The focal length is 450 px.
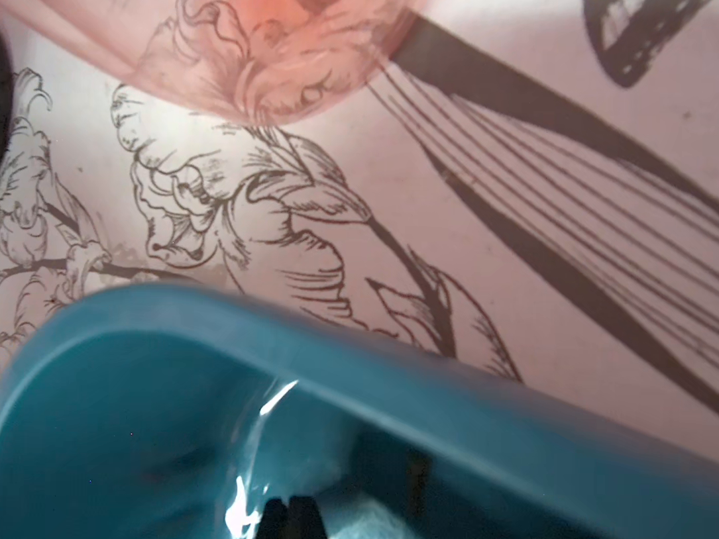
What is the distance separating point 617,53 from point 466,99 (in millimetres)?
27

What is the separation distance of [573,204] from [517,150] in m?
0.015

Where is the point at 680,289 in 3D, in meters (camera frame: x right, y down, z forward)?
(0.055, 0.003, 0.089)

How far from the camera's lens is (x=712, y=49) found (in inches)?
3.48

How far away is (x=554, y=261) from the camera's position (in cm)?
9.7

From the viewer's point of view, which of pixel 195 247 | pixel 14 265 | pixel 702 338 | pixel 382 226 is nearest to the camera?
pixel 702 338

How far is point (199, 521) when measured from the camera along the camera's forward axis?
11.5cm

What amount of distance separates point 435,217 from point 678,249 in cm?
4.3

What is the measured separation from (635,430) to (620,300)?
0.022 m

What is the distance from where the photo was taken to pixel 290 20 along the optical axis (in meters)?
0.121

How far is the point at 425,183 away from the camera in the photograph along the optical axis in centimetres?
10.6

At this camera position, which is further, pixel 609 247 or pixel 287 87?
pixel 287 87

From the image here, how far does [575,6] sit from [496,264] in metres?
0.049

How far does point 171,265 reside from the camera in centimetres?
13.6

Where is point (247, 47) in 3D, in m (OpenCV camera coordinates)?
(-0.033, -0.060, 0.126)

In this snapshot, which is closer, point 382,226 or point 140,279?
point 382,226

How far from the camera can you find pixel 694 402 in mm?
88

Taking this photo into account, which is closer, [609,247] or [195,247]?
[609,247]

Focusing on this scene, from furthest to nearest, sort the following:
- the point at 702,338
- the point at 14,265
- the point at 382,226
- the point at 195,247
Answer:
the point at 14,265 > the point at 195,247 > the point at 382,226 > the point at 702,338

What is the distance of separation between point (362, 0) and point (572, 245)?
73 mm

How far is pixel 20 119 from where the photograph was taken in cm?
17.2

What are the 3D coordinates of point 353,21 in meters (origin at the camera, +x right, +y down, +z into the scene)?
(-0.003, -0.058, 0.114)

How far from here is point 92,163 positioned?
0.153 metres
